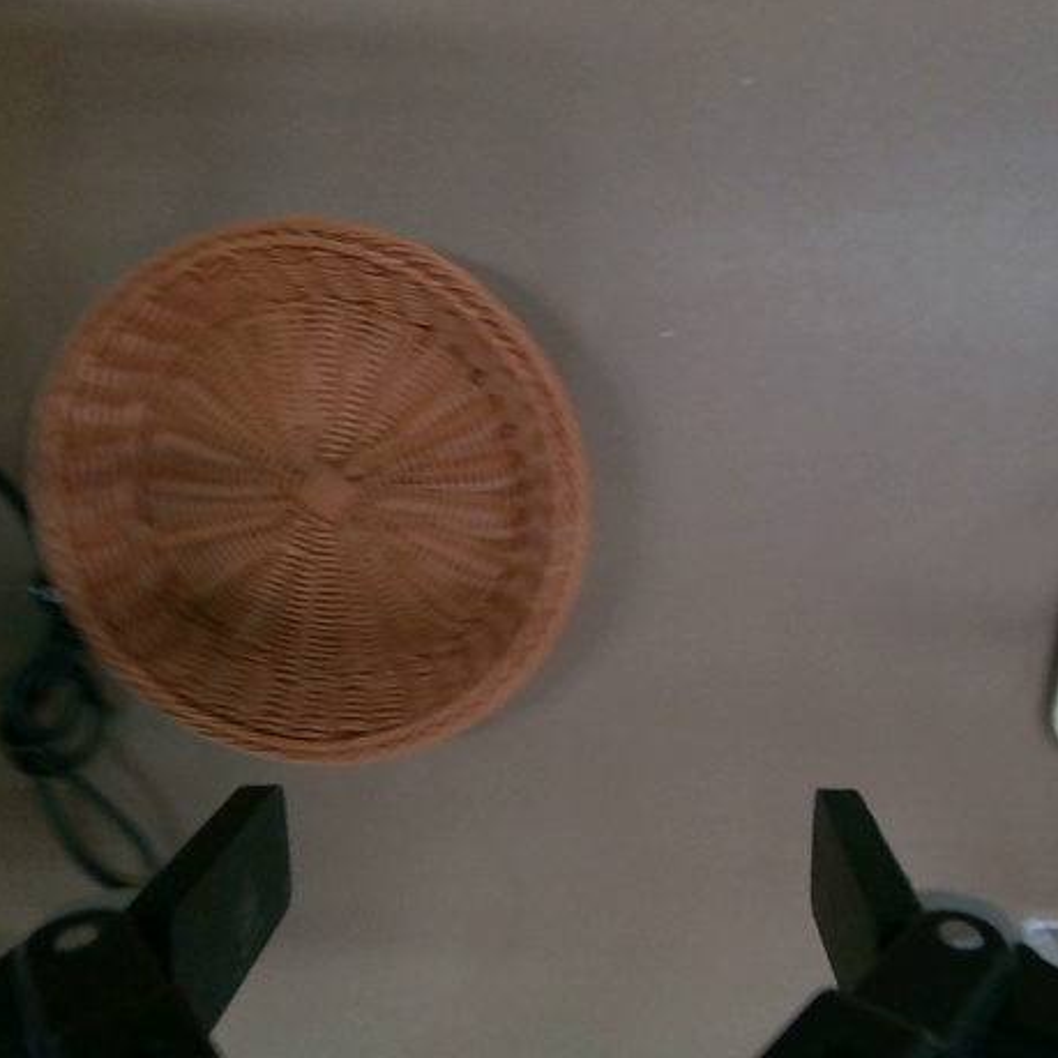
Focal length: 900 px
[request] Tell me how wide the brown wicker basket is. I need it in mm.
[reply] About 291 mm.
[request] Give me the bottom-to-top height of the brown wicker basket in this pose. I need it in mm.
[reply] About 59 mm.
